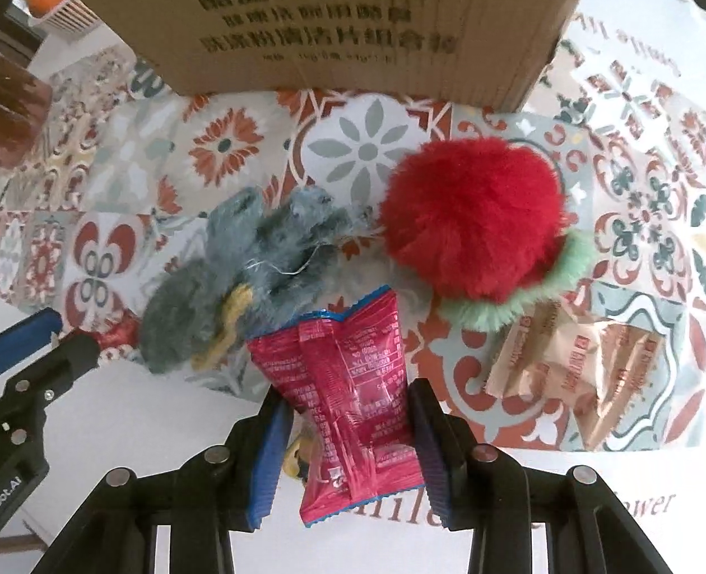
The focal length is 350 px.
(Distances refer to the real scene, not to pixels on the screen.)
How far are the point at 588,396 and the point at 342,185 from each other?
0.169 meters

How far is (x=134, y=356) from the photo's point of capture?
196 millimetres

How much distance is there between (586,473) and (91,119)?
401 millimetres

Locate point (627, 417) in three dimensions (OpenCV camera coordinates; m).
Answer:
(0.172, 0.079, 0.153)

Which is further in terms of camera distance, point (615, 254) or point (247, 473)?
point (615, 254)

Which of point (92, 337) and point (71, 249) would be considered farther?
point (71, 249)

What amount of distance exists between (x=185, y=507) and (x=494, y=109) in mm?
228

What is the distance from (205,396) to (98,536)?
14.7cm

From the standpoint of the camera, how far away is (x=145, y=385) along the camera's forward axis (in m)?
0.193

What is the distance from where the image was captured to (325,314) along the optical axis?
11.3 cm

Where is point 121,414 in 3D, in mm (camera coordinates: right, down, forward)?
(-166, 90, 194)

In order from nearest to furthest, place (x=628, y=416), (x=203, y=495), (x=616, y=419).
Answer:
(x=203, y=495) → (x=616, y=419) → (x=628, y=416)

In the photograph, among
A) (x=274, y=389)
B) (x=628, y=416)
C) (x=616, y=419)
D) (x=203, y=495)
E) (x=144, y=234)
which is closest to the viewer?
(x=203, y=495)

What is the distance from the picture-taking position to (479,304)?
0.138 metres

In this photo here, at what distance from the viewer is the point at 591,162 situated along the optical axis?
170 mm

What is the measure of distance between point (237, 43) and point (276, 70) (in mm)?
33

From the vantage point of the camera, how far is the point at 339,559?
0.551ft

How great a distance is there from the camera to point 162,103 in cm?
21.3

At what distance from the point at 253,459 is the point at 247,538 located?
0.166 m

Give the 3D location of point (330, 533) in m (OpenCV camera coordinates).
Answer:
(-0.013, 0.149, 0.170)

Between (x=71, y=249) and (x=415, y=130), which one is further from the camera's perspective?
(x=71, y=249)

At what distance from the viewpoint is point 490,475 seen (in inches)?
2.63

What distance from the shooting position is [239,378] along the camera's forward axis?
18.5 cm
